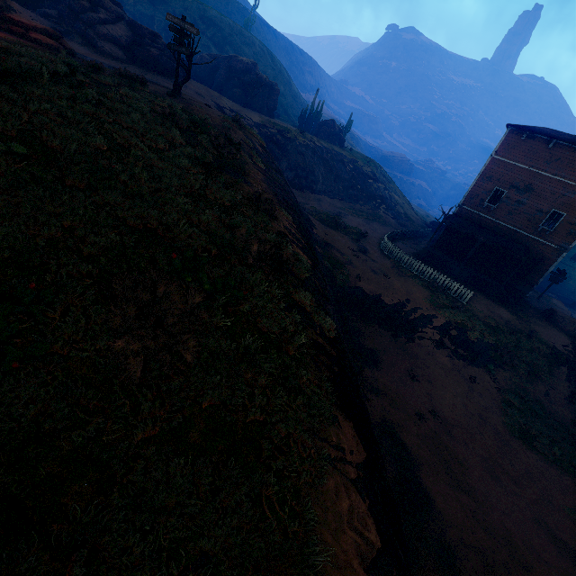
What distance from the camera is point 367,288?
17.7 meters

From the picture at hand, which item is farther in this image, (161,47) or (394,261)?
(161,47)

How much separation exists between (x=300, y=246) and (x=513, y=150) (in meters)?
22.3

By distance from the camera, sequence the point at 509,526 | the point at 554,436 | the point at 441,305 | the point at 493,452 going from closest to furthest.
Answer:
the point at 509,526 < the point at 493,452 < the point at 554,436 < the point at 441,305

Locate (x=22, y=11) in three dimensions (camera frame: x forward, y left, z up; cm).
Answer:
(1856, 1708, 1784)

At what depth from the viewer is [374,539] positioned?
3.47m

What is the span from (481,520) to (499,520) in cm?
73

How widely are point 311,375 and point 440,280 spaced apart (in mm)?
21273

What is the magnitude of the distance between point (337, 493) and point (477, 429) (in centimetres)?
1232

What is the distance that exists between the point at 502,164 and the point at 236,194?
23250mm

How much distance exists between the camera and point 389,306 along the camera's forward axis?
1731 cm

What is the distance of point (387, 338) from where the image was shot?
16328 mm

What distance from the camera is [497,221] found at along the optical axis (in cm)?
2278

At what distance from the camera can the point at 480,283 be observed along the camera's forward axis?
22688mm

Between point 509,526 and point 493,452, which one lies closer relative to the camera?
point 509,526

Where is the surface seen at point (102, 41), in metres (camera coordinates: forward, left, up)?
(21.53, 13.89, 18.40)

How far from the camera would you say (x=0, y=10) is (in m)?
16.2

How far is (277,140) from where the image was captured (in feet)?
107

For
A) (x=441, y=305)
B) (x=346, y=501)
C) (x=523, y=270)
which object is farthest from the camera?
(x=523, y=270)

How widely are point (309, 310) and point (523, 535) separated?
1067 centimetres

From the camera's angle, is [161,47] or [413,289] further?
[161,47]

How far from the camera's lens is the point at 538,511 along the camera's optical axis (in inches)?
399

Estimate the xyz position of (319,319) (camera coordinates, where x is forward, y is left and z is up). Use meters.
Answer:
(6.32, -0.68, -0.70)
